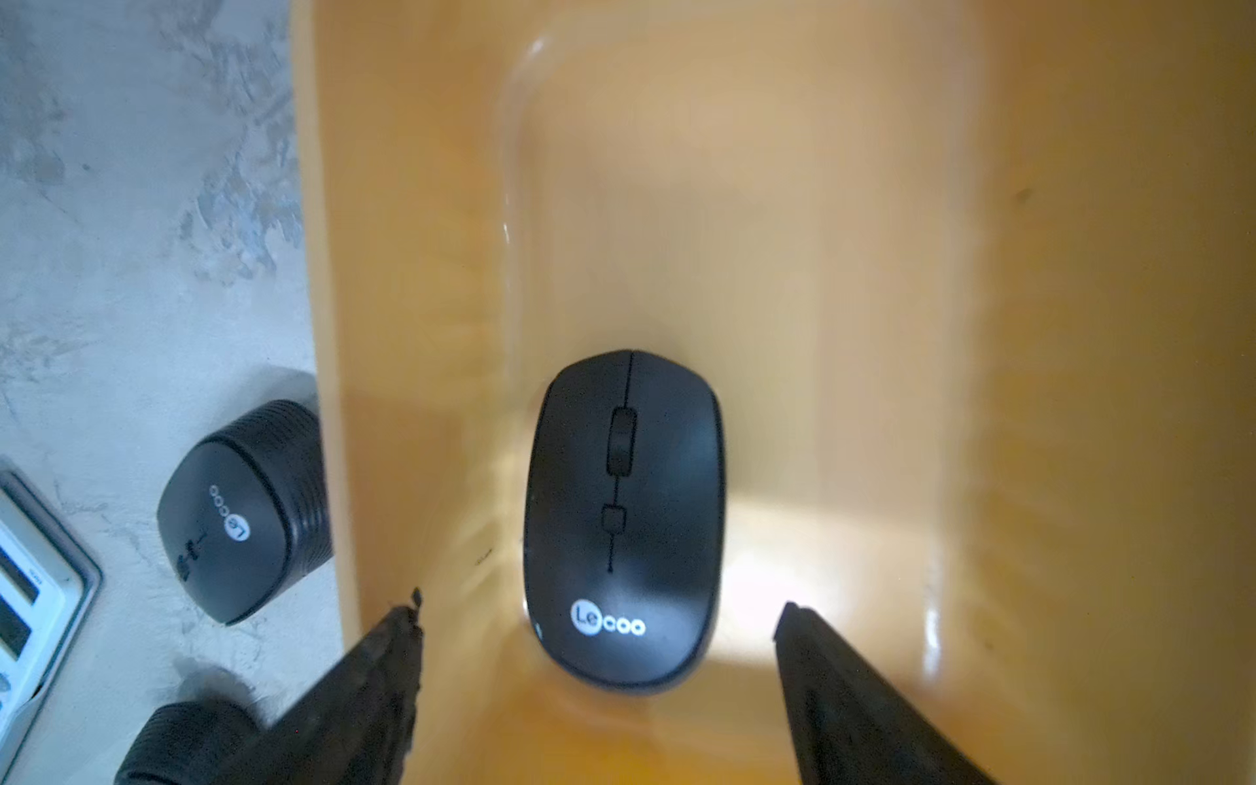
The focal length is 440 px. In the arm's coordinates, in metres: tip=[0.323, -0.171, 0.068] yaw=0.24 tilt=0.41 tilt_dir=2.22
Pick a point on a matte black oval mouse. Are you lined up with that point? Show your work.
Matte black oval mouse: pixel (621, 517)
Going straight down, the gripper lands at: (625, 573)
Error right in the image ~ -0.002 m
Error up in the image ~ 0.014 m
Image right, in the arm's axes = (cos(yaw), sin(yaw)) = (cos(0.24), sin(0.24)) = (0.971, 0.238)
Image up, in the arm's axes = (-sin(yaw), cos(yaw)) = (-0.238, 0.971)
Move = error right * image right + error up * image up = -0.002 * (0.971, 0.238) + 0.014 * (-0.238, 0.971) = (-0.005, 0.013) m
Goal = tip + move = (0.323, -0.171) + (-0.005, 0.013) = (0.318, -0.158) m
Distance to move = sqrt((-0.005)**2 + 0.013**2) = 0.014 m
Lined up (within 0.02 m)? 0.014 < 0.02, so yes
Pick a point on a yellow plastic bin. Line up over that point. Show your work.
Yellow plastic bin: pixel (884, 272)
Going straight down, the gripper lands at: (625, 573)
Error right in the image ~ 0.069 m
Error up in the image ~ 0.076 m
Image right, in the arm's axes = (cos(yaw), sin(yaw)) = (cos(0.24), sin(0.24)) = (0.971, 0.238)
Image up, in the arm's axes = (-sin(yaw), cos(yaw)) = (-0.238, 0.971)
Move = error right * image right + error up * image up = 0.069 * (0.971, 0.238) + 0.076 * (-0.238, 0.971) = (0.049, 0.090) m
Goal = tip + move = (0.323, -0.171) + (0.049, 0.090) = (0.372, -0.081) m
Distance to move = sqrt(0.049**2 + 0.090**2) = 0.102 m
Already lined up (within 0.02 m)? 0.102 >= 0.02, so no
